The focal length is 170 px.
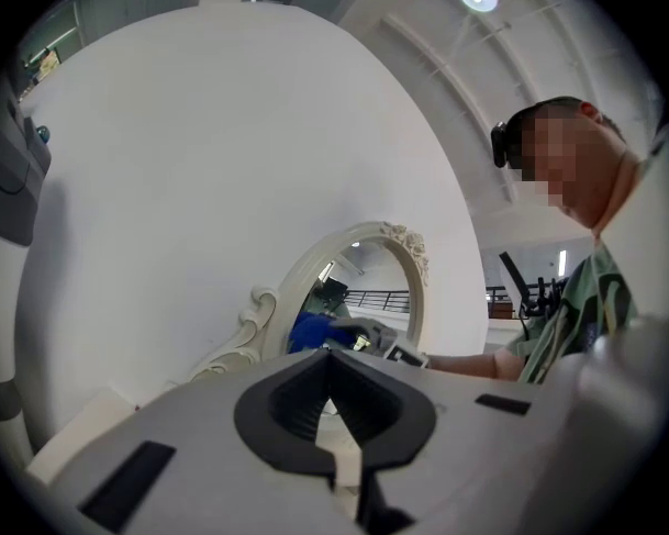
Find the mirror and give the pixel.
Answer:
(360, 282)

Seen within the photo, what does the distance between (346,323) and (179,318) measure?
0.330m

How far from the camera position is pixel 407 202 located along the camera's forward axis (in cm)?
62.2

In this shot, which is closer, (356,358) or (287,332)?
(356,358)

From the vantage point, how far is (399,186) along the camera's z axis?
60.9 cm

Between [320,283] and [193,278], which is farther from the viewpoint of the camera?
[320,283]

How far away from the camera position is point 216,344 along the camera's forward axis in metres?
0.262

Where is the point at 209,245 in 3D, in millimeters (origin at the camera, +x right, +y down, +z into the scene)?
(-246, -44, 278)

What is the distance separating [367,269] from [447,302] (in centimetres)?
53.3

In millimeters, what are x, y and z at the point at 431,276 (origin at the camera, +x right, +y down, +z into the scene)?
(412, 37, 655)

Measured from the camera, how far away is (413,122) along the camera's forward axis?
903 mm

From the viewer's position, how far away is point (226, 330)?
275 millimetres

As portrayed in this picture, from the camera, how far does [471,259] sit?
107.4 cm

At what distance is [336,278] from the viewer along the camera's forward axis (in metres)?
0.432

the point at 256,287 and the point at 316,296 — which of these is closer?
the point at 256,287

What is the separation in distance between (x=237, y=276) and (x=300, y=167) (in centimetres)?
31.2

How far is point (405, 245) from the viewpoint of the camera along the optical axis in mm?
530

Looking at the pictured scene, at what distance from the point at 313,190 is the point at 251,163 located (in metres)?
0.169
